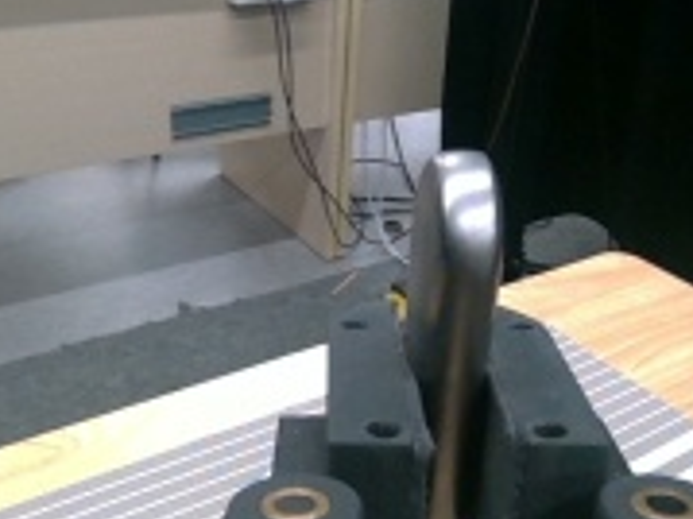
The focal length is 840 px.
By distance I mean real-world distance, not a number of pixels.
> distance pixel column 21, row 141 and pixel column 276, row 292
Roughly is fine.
0.6 meters
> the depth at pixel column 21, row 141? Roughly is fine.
1.5 meters
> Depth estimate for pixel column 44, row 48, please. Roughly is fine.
1.4 meters
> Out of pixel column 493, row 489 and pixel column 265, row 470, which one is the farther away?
pixel column 265, row 470
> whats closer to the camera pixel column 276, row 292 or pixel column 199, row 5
pixel column 199, row 5
